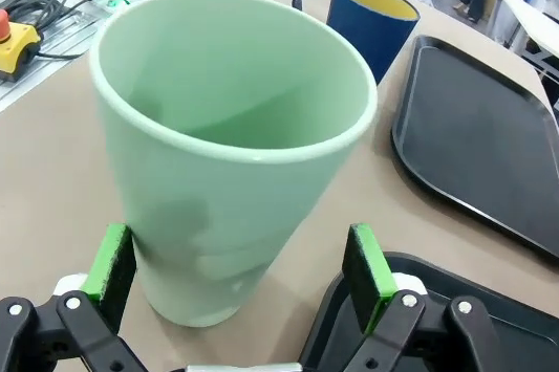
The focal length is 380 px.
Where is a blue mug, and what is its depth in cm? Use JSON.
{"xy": [369, 15], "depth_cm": 27.0}
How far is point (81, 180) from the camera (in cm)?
25.5
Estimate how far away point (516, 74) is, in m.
0.557
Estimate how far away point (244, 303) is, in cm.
21.5
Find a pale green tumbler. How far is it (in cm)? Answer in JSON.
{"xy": [236, 103], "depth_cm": 16.8}
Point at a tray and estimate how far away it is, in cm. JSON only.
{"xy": [474, 137], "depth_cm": 37.7}
